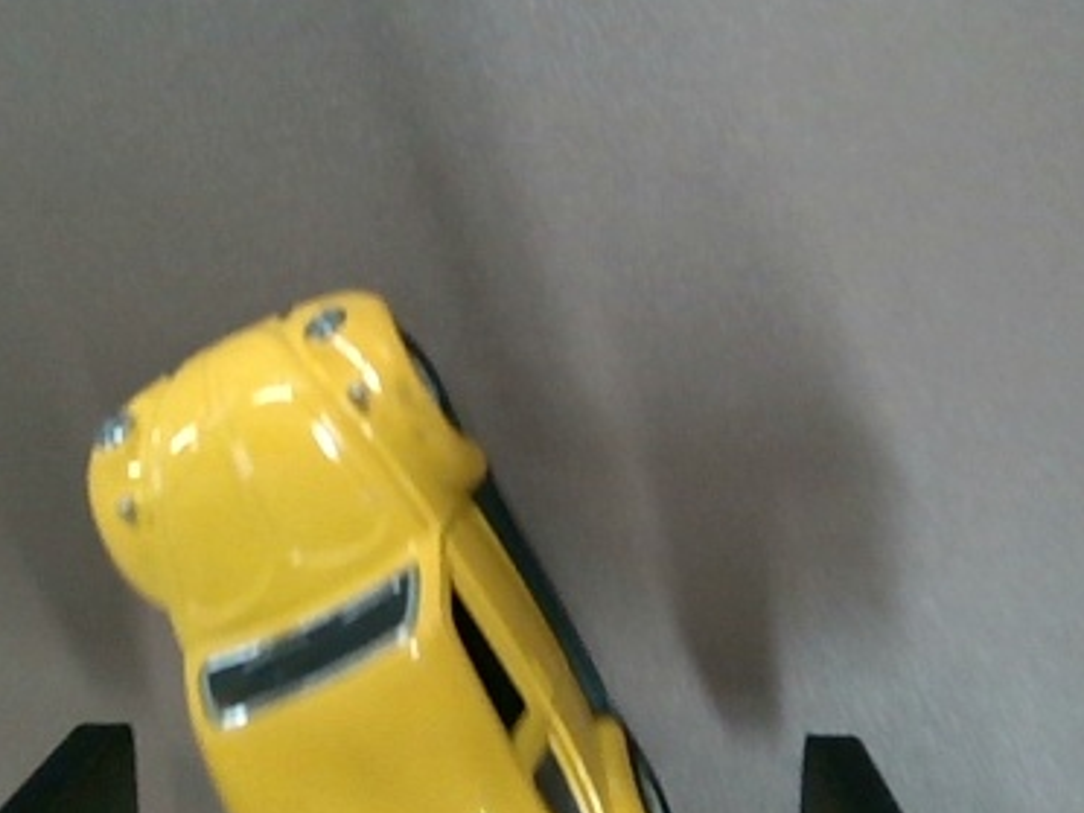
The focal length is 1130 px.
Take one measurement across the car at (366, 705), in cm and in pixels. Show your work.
True size ≈ 5.0 cm
Edge pixels: (215, 786), (557, 604)
Size in pixels = √((557 − 215)² + (786 − 604)²) = 387 px
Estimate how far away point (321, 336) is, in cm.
13.7
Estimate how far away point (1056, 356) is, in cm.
15.0
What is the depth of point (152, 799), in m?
0.166
